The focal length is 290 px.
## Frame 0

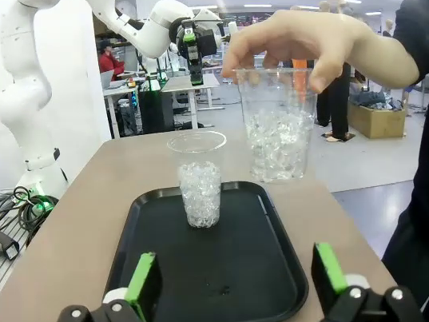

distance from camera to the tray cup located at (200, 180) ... 43.3 cm
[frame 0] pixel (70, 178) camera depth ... 193.6 cm
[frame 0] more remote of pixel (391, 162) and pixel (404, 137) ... pixel (404, 137)
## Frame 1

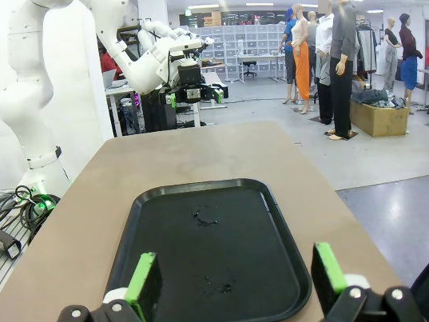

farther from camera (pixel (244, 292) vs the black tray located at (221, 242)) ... the black tray located at (221, 242)
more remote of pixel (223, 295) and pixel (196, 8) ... pixel (196, 8)
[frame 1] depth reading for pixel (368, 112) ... 309.7 cm
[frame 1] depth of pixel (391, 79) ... 448.6 cm
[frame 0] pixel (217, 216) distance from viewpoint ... 47.0 cm
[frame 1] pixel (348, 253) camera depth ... 35.8 cm
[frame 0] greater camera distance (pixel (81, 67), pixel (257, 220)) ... pixel (81, 67)
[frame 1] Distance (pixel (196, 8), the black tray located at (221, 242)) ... 601.7 cm
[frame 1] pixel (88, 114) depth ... 181.4 cm
